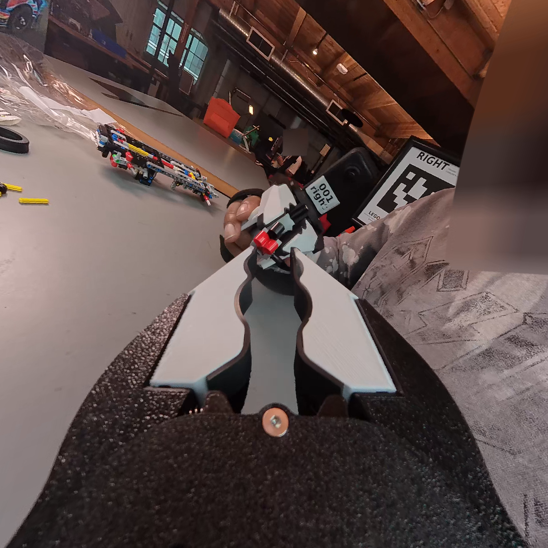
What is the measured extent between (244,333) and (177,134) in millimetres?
959

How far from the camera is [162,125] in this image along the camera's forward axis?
0.792 m

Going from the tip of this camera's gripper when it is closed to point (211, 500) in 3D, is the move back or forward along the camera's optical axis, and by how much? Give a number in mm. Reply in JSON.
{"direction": "back", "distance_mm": 112}

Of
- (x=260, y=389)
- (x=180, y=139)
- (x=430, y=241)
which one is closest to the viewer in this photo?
(x=260, y=389)

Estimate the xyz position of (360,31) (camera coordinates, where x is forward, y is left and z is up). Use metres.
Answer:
(3.092, -1.169, 3.261)

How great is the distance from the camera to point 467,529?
0.038 metres

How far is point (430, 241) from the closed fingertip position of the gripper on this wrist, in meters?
0.234

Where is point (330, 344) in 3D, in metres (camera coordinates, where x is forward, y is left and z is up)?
(0.075, -0.018, -0.023)

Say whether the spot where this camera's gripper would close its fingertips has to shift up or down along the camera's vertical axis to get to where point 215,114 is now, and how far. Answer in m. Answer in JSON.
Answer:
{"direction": "up", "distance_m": 1.672}

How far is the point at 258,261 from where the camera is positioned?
0.537ft

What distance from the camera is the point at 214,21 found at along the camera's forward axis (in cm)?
469.1

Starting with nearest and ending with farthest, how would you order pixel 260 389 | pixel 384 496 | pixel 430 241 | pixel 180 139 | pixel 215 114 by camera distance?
pixel 384 496 → pixel 260 389 → pixel 430 241 → pixel 180 139 → pixel 215 114

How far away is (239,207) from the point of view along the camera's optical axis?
217mm

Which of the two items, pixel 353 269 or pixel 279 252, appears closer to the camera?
pixel 279 252

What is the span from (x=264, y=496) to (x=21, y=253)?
266 mm

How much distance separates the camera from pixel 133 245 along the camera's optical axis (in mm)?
281

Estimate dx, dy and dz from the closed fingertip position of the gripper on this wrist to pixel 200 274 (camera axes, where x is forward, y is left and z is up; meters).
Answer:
(0.157, 0.099, -0.016)

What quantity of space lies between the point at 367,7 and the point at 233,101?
2746 millimetres

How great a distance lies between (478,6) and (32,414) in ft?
16.002

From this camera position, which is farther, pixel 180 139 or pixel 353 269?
pixel 180 139

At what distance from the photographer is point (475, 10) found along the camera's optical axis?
2.778 metres

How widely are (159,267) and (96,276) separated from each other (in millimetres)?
68

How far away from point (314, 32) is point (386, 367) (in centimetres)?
688.6

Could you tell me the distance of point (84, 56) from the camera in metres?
2.410

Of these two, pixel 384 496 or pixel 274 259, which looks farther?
pixel 274 259

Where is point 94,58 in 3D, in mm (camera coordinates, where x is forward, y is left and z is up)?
(2535, 1981, 2374)

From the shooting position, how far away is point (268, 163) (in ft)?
13.080
